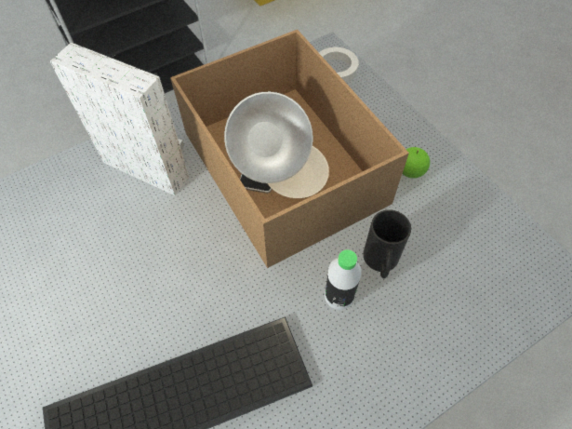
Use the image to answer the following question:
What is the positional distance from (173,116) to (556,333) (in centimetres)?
147.2

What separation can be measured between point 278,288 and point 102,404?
0.361 metres

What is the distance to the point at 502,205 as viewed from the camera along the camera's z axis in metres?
1.018

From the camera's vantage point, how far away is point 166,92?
2.318m

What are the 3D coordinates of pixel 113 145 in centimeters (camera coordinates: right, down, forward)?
(-35.5, -14.1, 99.0)

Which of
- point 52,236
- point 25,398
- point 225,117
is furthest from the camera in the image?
point 225,117

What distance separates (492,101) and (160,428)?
2086 millimetres

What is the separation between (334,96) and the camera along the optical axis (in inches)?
40.48

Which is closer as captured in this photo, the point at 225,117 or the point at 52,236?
the point at 52,236

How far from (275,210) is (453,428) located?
1018 millimetres

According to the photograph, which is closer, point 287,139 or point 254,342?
point 254,342

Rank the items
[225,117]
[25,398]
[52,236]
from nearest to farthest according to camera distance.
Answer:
[25,398]
[52,236]
[225,117]

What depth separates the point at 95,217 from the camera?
3.315ft

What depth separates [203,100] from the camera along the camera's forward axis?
42.14 inches

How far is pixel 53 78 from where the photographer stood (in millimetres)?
2379

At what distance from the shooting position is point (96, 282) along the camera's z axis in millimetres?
932

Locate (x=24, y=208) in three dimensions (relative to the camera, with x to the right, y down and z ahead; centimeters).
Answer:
(-55.5, -1.2, 102.3)

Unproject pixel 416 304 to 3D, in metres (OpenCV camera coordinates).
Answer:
(0.243, 0.169, 0.903)

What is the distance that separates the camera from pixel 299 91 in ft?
3.875

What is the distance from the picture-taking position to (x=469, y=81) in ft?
7.687

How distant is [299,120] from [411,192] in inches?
11.15

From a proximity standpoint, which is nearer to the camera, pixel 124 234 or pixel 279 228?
pixel 279 228

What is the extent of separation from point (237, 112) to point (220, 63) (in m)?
0.118
